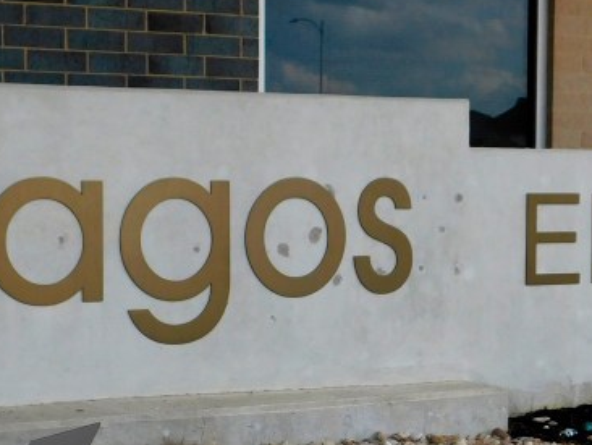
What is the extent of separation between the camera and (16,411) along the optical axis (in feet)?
21.4

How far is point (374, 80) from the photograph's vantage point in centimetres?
963

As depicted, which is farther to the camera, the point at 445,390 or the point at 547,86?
the point at 547,86

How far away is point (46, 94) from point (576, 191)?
288cm

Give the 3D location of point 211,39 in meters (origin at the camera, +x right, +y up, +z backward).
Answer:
(-0.46, 0.99, -8.76)

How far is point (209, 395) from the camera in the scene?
704 centimetres

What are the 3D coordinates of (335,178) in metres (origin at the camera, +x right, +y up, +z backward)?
(0.18, 0.20, -7.39)

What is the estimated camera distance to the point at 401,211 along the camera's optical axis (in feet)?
24.8

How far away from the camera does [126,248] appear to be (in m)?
6.89

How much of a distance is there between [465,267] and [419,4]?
255cm

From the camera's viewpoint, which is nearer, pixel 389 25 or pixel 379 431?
pixel 379 431

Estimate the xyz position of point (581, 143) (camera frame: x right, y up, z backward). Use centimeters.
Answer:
(178, 49, -1006)

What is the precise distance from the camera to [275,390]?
23.7 feet

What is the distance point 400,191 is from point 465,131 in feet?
1.50

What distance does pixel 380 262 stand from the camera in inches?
296

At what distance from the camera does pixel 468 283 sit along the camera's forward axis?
25.6 ft

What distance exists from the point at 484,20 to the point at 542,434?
136 inches

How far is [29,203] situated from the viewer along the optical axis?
21.9 ft

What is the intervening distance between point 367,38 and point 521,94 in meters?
1.12

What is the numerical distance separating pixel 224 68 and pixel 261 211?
5.92ft
